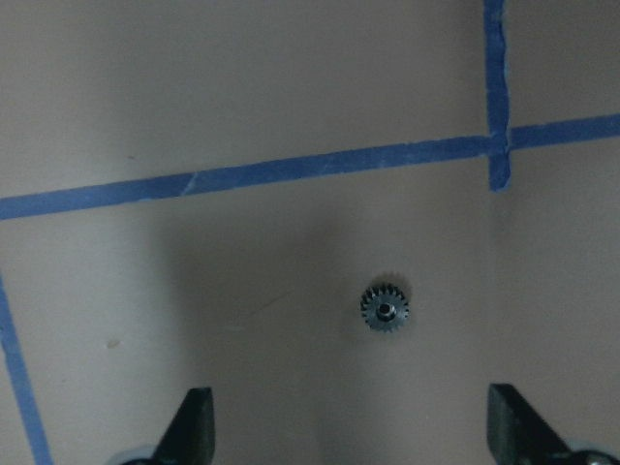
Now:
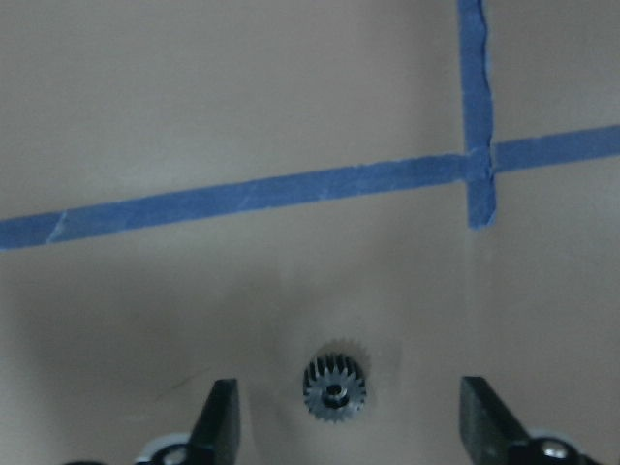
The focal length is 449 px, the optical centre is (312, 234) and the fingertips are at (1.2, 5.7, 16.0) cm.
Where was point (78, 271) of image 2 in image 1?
[203, 217]
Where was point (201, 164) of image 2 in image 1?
[295, 140]
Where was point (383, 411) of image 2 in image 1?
[421, 327]
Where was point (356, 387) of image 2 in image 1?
[401, 306]
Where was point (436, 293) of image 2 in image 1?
[463, 240]
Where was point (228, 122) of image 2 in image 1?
[315, 109]
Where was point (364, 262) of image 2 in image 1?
[409, 215]
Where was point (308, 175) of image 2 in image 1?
[371, 149]
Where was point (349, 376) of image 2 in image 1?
[397, 297]
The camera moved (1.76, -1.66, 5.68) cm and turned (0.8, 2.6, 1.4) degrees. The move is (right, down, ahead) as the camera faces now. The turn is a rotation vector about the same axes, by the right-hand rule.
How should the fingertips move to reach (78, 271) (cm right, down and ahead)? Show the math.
Match in image 1: (203, 217)
Lens distortion: small
With the camera's turn undone = (203, 217) rotated by (-0.8, -2.6, -1.4) degrees = (181, 226)
Shift in x = 181 - 78 = 103 px
Pixels from centre = 181 - 312 = -131 px
Depth = (focal length * move right - pixels from centre * move ahead) / shift = (449 * 1.76 - (-131) * 5.68) / 103 = (790.24 - (-744.08)) / 103 = 1534.32 / 103 = 14.9 cm
Right of the camera = (x - centre x) * depth / focal length = (78 - 312) * 14.9 / 449 = -7.8 cm
Down from the camera = (y - centre y) * depth / focal length = (271 - 234) * 14.9 / 449 = 1.2 cm
From the fingertips = (right, down, depth) - fingertips = (-7.8, 1.2, 14.9) - (1.2, 5.7, 16.0) = (-9.0, -4.5, -1.1) cm
Would the fingertips close on that exact spot? no
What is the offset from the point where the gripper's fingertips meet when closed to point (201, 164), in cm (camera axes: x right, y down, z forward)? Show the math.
Match in image 1: (295, 140)
Lens distortion: small
With the camera's turn undone = (295, 140) rotated by (-0.8, -2.6, -1.4) degrees = (272, 147)
Shift in x = 272 - 201 = 71 px
Pixels from centre = 272 - 312 = -40 px
Depth = (focal length * move right - pixels from centre * move ahead) / shift = (449 * 1.76 - (-40) * 5.68) / 71 = (790.24 - (-227.2)) / 71 = 1017.44 / 71 = 14.3 cm
Right of the camera = (x - centre x) * depth / focal length = (201 - 312) * 14.3 / 449 = -3.5 cm
Down from the camera = (y - centre y) * depth / focal length = (164 - 234) * 14.3 / 449 = -2.2 cm
From the fingertips = (right, down, depth) - fingertips = (-3.5, -2.2, 14.3) - (1.2, 5.7, 16.0) = (-4.7, -7.9, -1.7) cm
Would the fingertips close on that exact spot? no
